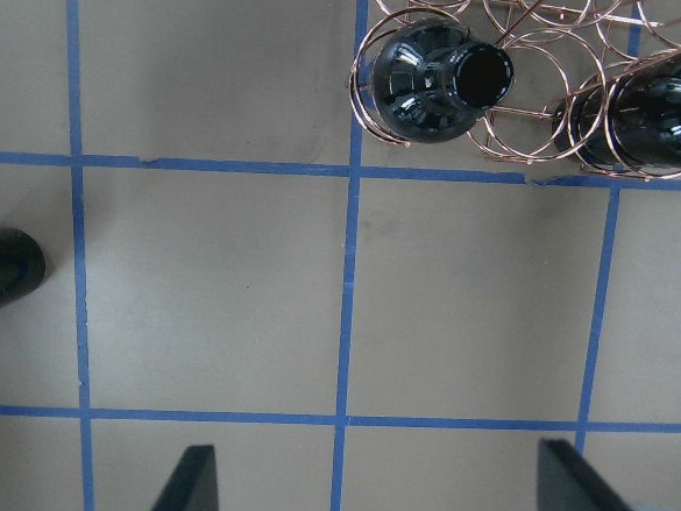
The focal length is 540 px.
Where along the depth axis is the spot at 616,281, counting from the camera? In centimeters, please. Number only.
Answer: 51.1
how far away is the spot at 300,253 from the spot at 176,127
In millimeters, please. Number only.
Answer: 155
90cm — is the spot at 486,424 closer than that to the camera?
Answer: Yep
